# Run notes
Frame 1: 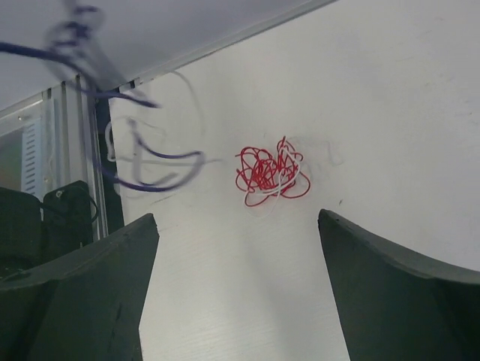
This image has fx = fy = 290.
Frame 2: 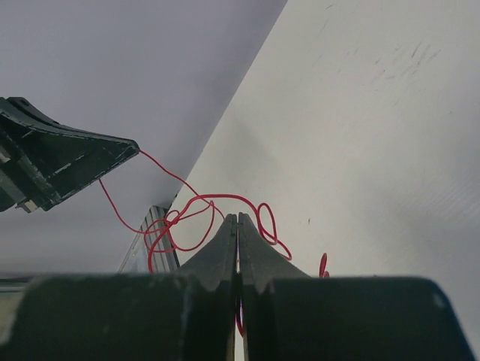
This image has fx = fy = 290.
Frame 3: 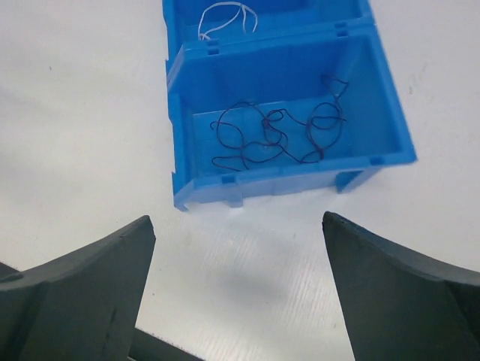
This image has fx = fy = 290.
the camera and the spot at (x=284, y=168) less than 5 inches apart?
No
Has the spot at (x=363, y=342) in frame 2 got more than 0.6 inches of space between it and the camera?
Yes
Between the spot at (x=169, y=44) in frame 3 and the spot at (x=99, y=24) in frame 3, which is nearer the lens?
spot at (x=169, y=44) in frame 3
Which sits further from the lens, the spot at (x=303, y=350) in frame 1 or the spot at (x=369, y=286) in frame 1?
spot at (x=303, y=350) in frame 1
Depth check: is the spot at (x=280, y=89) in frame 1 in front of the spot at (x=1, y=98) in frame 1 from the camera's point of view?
Yes
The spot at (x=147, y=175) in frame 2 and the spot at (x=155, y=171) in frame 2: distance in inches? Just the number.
0.8
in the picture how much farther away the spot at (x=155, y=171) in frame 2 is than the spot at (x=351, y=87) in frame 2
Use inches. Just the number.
12.8
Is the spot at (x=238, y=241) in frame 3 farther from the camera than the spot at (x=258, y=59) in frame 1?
No
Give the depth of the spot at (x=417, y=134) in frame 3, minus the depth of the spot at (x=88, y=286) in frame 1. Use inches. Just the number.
11.8
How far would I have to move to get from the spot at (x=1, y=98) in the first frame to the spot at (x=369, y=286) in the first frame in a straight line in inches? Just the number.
25.6
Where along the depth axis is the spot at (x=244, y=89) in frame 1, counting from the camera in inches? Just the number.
16.6
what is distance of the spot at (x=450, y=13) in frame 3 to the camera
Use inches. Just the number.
16.9
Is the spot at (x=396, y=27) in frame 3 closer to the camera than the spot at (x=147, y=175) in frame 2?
Yes
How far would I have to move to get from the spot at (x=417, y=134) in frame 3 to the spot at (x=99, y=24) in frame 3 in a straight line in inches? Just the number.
19.6
